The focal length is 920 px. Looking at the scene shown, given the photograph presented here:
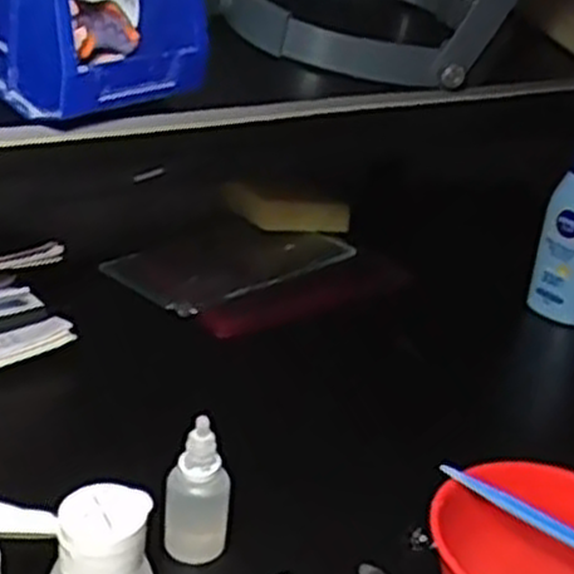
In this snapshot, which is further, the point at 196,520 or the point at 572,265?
the point at 572,265

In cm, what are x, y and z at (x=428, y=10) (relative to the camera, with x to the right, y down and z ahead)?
(12.1, -23.6, 77.8)

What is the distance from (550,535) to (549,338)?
1.162 ft

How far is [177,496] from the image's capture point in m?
0.453

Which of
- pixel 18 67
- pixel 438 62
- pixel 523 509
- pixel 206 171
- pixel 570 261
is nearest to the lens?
pixel 523 509

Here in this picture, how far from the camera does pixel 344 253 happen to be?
0.800 metres

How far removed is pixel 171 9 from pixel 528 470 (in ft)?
1.037

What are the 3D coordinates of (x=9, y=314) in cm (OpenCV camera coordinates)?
(-19.0, 1.9, 63.1)

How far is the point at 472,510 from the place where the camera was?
17.79 inches

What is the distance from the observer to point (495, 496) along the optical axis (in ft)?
1.462

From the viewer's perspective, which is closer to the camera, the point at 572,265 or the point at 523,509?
the point at 523,509

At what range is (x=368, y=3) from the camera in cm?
75.0

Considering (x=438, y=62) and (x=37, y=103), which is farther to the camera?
(x=438, y=62)

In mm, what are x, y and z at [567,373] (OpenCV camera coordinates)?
(230, 71, 757)

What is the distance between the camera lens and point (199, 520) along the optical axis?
0.462 metres

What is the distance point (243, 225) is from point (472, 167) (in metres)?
0.207

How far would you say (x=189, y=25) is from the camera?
511 mm

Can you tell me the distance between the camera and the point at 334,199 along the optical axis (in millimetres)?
834

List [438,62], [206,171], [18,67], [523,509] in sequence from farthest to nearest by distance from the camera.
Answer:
[206,171], [438,62], [18,67], [523,509]

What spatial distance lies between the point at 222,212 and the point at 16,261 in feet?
0.854

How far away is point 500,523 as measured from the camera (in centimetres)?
44.3

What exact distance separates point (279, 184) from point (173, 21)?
1.038 feet

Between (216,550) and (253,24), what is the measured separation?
362 millimetres
